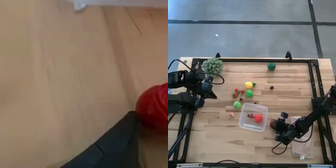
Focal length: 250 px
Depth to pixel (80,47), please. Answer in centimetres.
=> 12.5 centimeters
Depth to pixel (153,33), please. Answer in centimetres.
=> 12.6 centimeters
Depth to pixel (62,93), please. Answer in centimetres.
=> 11.6 centimeters
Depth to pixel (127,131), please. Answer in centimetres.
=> 8.4 centimeters
